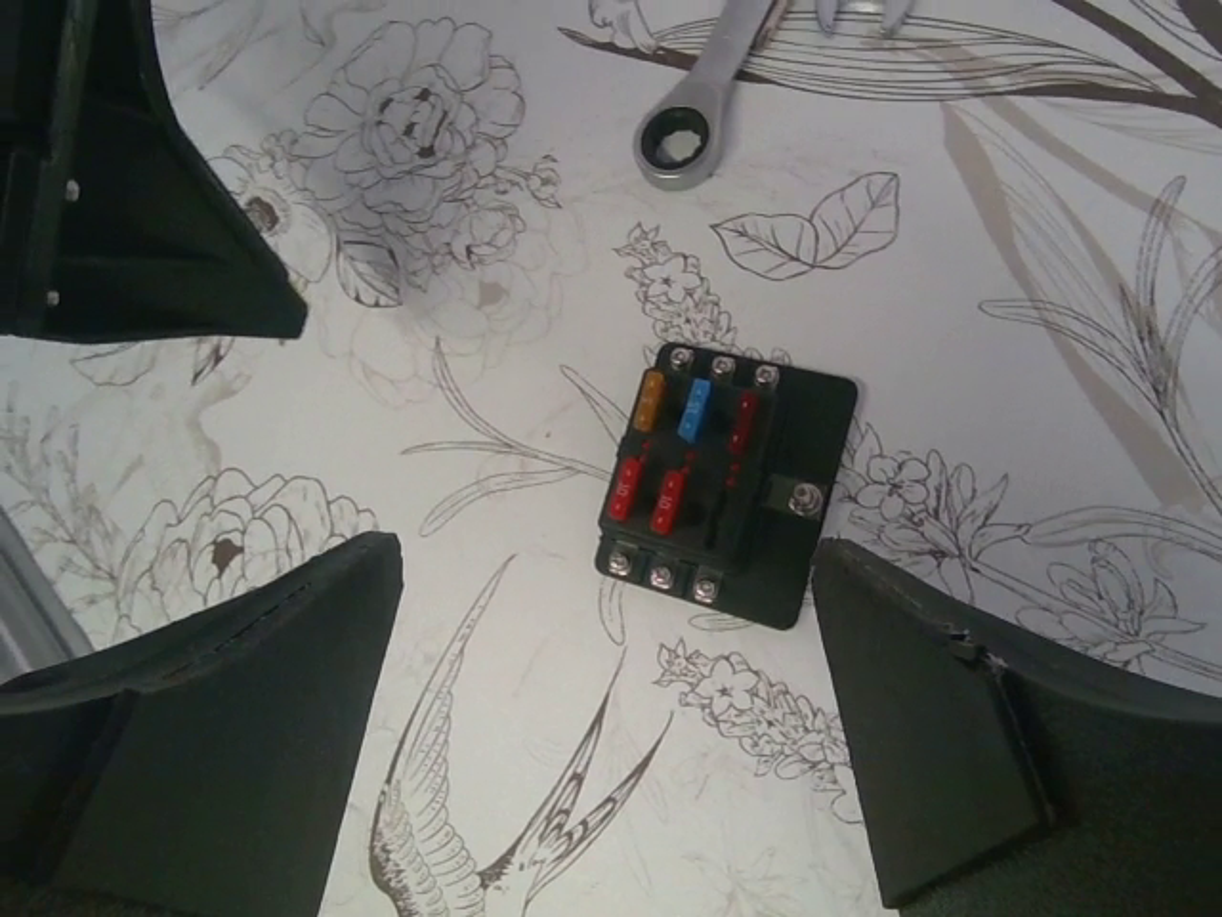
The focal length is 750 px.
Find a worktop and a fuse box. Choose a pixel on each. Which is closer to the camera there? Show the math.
Worktop: at (480, 287), depth ≈ 30.1 cm
Fuse box: at (726, 488), depth ≈ 23.7 cm
Comparison: 23.7 < 30.1
Closer to the camera: fuse box
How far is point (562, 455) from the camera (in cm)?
27.7
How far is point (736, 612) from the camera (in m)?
0.24
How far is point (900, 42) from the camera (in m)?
0.27
